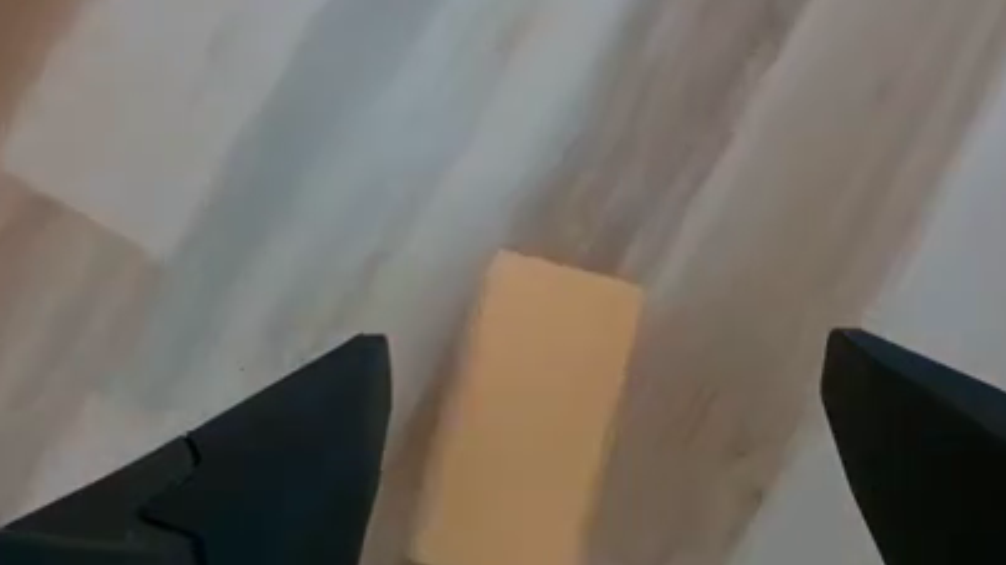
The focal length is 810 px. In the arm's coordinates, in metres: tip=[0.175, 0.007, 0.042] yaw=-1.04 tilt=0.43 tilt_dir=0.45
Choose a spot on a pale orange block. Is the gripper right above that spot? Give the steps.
Pale orange block: pixel (529, 424)
Where the gripper would land: (573, 347)
Gap right in the picture ≈ -0.009 m
Gap up in the picture ≈ -0.015 m
Picture right, in the arm's axes = (cos(yaw), sin(yaw)) = (cos(-1.04), sin(-1.04)) = (0.506, -0.862)
Picture up, in the arm's axes = (-sin(yaw), cos(yaw)) = (0.862, 0.506)
Move = gap right * picture right + gap up * picture up = -0.009 * (0.506, -0.862) + (-0.015) * (0.862, 0.506) = (-0.017, 0.000) m
Target = tip + move = (0.175, 0.007) + (-0.017, 0.000) = (0.158, 0.007) m
Distance to move = sqrt((-0.017)^2 + 0.000^2) = 0.017 m
Lined up (within 0.02 m)? 0.017 < 0.02, so yes
